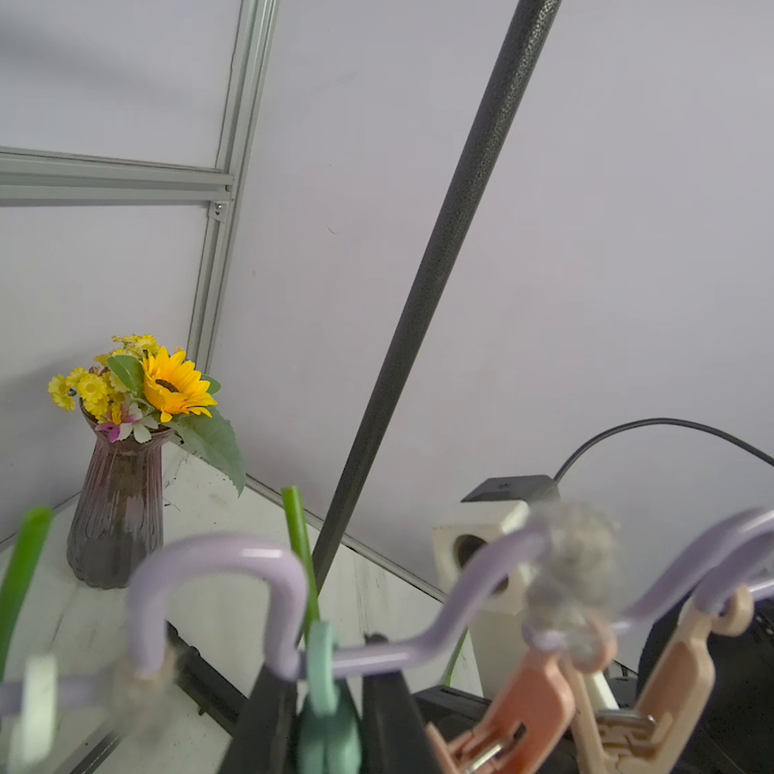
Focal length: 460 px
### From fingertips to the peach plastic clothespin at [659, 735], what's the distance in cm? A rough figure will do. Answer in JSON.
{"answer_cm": 11}

